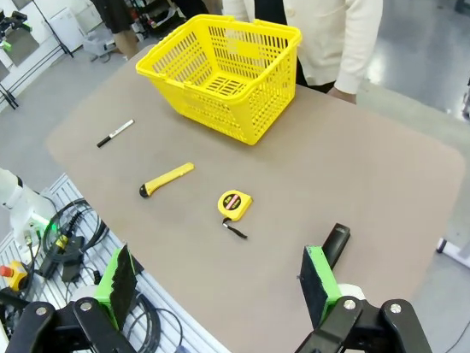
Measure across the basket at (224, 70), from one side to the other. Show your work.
Physical size ~ 27.7 cm
Edge pixels: (197, 121), (241, 22)
Size in the image = sqrt((241 - 197)**2 + (121 - 22)**2) = 108 px
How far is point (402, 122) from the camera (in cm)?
164.6
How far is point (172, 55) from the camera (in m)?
0.815
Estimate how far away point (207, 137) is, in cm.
78.7
